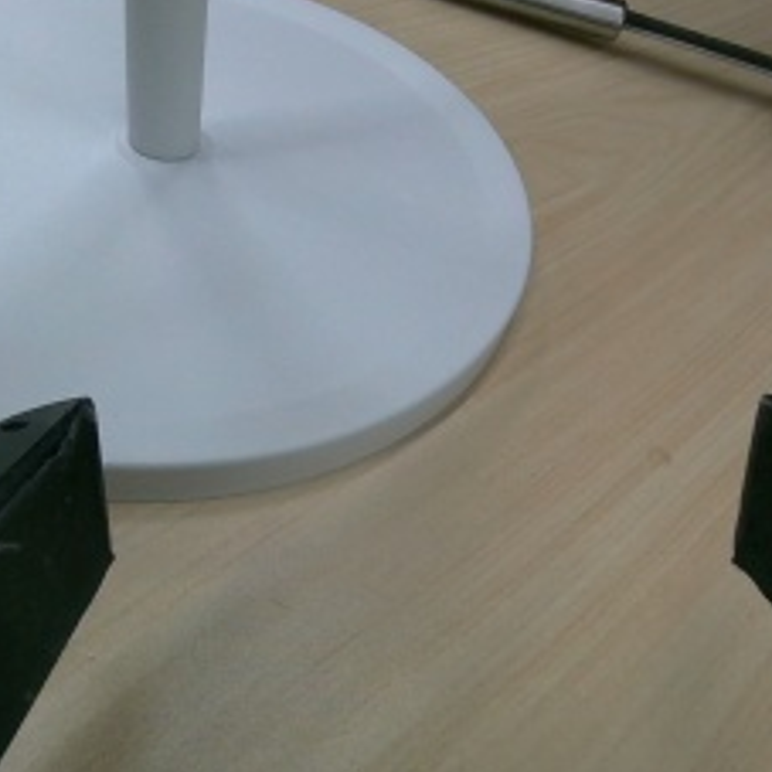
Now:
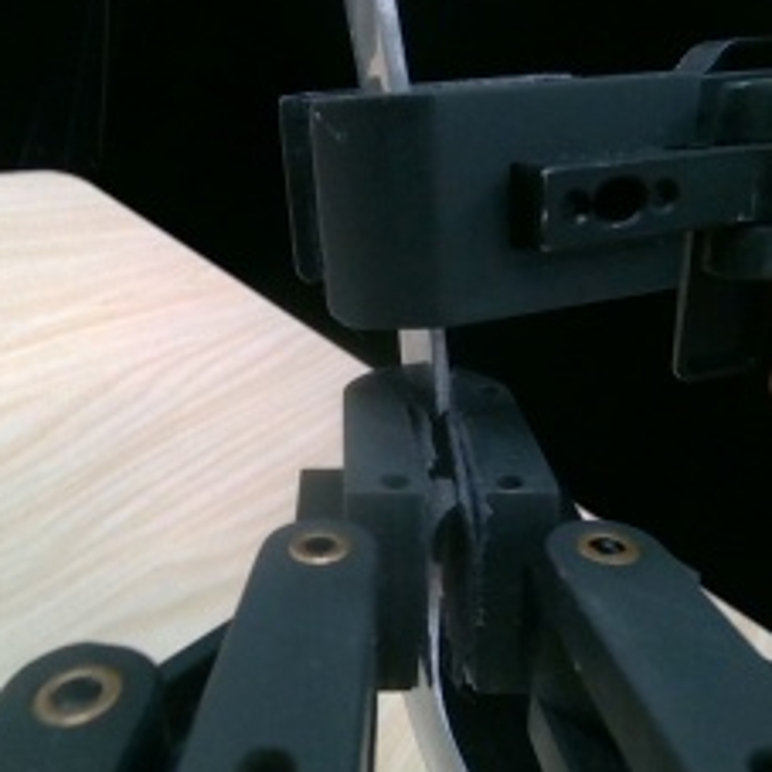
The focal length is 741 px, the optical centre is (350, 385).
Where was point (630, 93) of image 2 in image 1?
moved
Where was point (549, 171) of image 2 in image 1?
moved
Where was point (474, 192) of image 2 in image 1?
moved
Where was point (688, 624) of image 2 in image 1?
on the gripper
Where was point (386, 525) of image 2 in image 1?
on the gripper
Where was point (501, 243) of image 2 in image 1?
moved
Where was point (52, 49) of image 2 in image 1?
out of view
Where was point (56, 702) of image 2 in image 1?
on the gripper
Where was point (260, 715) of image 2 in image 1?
on the gripper
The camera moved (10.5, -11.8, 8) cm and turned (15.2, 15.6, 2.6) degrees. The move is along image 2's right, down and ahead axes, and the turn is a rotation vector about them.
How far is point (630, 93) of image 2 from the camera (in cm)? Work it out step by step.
Match in image 1: it moved, so can't triangulate
Estimated depth ≈ 6.1 cm
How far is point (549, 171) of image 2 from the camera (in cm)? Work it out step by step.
Match in image 1: it moved, so can't triangulate
Estimated depth ≈ 5.8 cm
